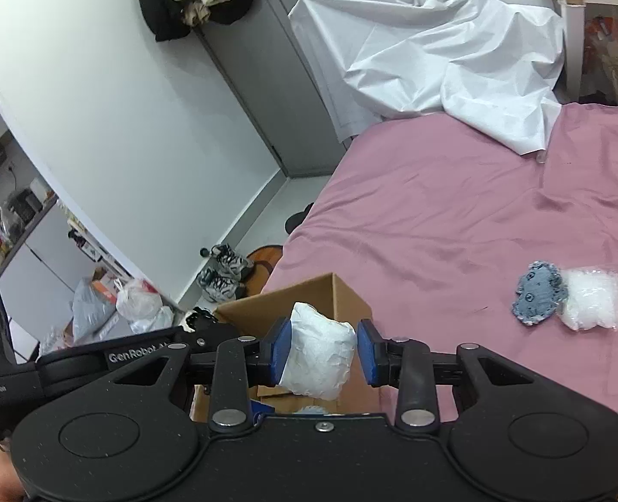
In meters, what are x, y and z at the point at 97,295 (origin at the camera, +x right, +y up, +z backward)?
(-1.305, -0.278, -1.656)

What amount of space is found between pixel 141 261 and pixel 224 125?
751 millimetres

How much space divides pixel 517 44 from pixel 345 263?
1.969ft

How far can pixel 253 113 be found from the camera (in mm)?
1530

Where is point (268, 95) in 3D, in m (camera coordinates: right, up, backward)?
(-0.197, 0.736, -1.396)

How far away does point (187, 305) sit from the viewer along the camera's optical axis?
134.1 centimetres

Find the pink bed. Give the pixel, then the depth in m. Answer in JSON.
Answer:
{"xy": [445, 205], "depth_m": 0.409}

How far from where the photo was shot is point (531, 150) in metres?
0.369

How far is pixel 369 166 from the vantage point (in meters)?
0.564

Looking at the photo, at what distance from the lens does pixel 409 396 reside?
65mm

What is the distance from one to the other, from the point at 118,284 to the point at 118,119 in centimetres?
68.4

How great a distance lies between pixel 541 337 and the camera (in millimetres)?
229

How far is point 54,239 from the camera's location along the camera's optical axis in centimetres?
171.4

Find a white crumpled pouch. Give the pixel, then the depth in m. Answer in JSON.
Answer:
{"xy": [318, 360], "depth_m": 0.126}

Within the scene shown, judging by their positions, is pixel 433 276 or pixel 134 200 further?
pixel 134 200

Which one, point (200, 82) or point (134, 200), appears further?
point (200, 82)

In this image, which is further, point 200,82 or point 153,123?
point 200,82

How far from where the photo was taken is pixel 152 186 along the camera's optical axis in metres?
1.213

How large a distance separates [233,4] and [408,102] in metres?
0.887
